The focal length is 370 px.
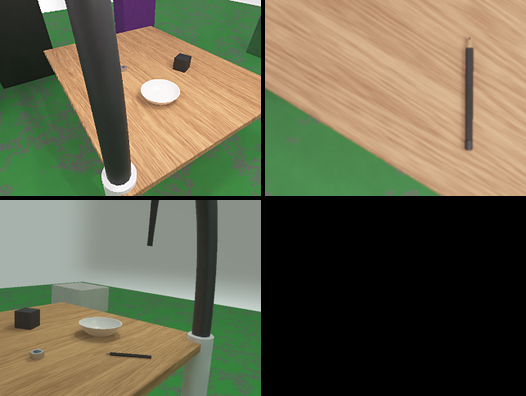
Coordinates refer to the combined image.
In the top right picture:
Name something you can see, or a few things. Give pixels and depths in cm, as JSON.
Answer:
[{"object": "pencil", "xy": [469, 97], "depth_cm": 40.9}]

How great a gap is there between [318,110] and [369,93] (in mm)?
63

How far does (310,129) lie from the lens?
1.10 metres

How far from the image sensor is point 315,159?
43.30 inches

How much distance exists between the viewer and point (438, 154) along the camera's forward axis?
42.6 centimetres

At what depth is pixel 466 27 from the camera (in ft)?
1.36

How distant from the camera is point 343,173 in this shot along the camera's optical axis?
1093mm

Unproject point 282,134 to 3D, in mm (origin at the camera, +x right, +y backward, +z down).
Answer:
(-325, -1106, 109)

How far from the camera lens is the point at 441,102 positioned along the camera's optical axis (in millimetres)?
422

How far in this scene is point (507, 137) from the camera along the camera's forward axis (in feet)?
1.36

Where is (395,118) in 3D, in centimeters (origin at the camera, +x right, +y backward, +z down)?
(0.0, -42.9, 2.5)

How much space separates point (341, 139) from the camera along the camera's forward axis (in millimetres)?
1088
